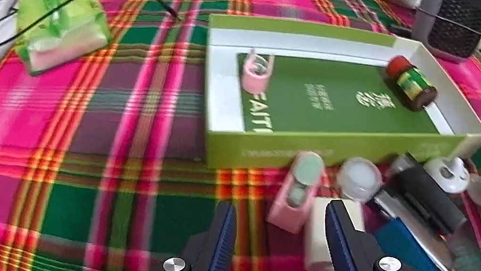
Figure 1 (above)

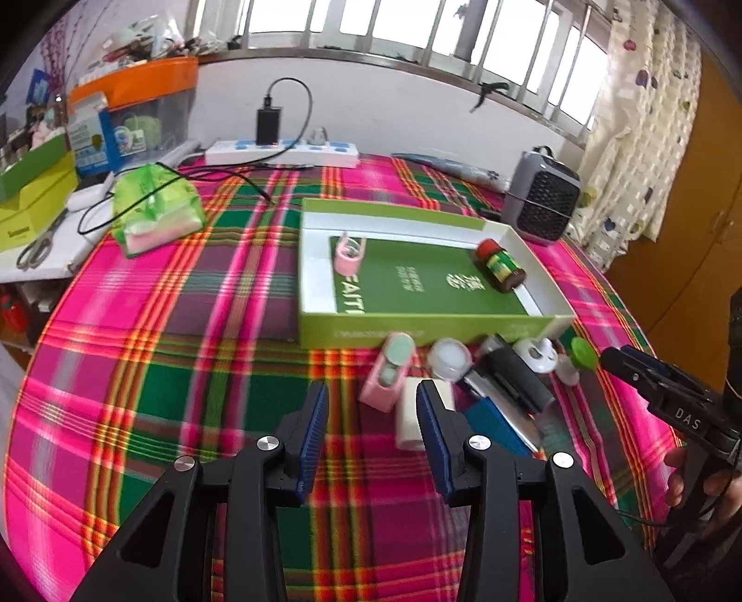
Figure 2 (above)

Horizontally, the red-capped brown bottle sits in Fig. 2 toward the right.
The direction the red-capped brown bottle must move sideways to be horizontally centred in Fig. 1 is left.
